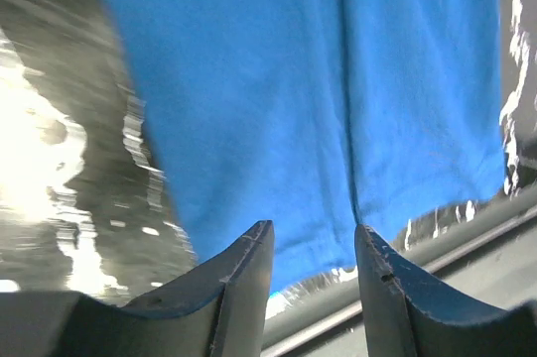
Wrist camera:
Input: Along the line the hand is pointing, how far ahead of the fingertips does the blue cloth at pixel (316,77) lie?
Output: 85 millimetres
